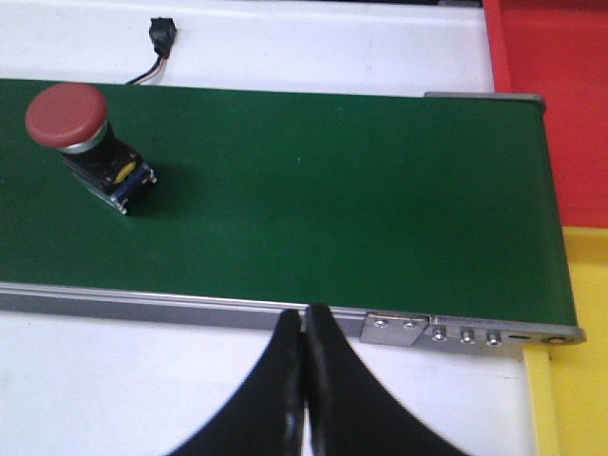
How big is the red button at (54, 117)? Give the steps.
Physical size ≈ 3.6 cm
Opposite edges: (26, 125), (104, 103)
Size in the image = √((104 - 26)² + (125 - 103)²) = 81 px
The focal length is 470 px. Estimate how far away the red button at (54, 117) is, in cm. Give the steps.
Distance = focal length · physical size / size in the image = 470 · 3.6 / 81 = 20.9 cm
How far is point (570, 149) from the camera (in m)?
0.374
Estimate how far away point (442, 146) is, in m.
0.295
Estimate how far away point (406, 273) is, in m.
0.260
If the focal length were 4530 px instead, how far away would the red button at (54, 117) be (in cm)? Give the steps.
Distance = focal length · physical size / size in the image = 4530 · 3.6 / 81 = 201.3 cm
